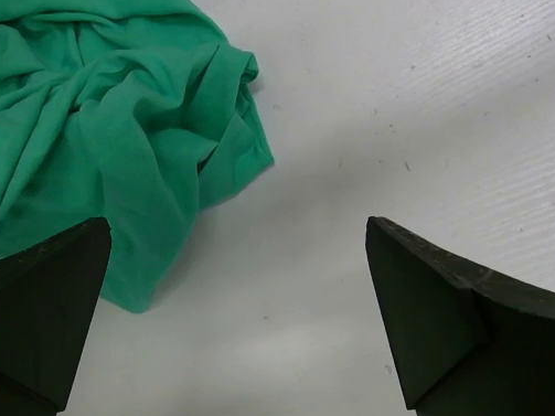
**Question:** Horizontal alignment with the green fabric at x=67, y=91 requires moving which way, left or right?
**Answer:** Left.

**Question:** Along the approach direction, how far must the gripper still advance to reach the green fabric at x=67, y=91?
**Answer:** I'd say 92 mm.

